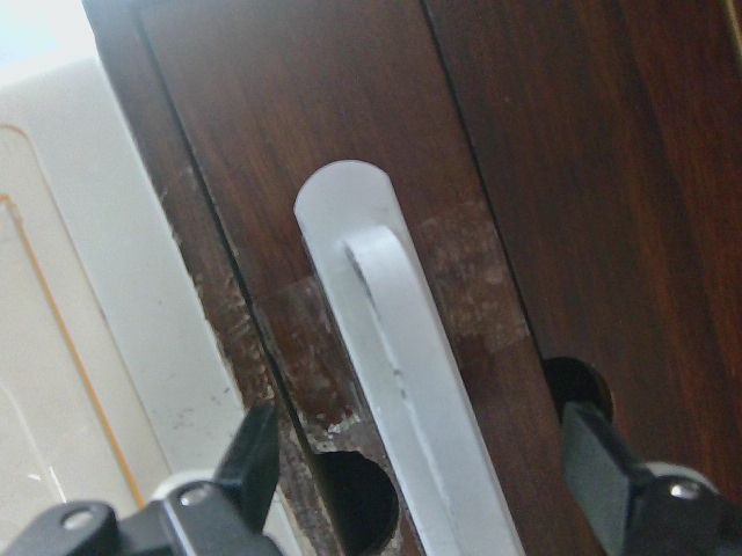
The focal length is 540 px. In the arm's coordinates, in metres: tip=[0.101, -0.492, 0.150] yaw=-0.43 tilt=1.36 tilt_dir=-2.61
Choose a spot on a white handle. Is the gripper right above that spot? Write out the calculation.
White handle: pixel (400, 383)
Going straight down, the gripper lands at: (419, 407)
Gap right in the image ≈ -0.003 m
Gap up in the image ≈ 0.025 m
Image right, in the arm's axes = (cos(yaw), sin(yaw)) = (cos(-0.43), sin(-0.43)) = (0.909, -0.417)
Image up, in the arm's axes = (-sin(yaw), cos(yaw)) = (0.417, 0.909)
Move = gap right × image right + gap up × image up = -0.003 × (0.909, -0.417) + 0.025 × (0.417, 0.909) = (0.008, 0.024) m
New position = tip + move = (0.101, -0.492) + (0.008, 0.024) = (0.109, -0.468) m
Length of the move = √(0.008² + 0.024²) = 0.025 m
Lined up (within 0.02 m)? 0.025 ≥ 0.02, so no
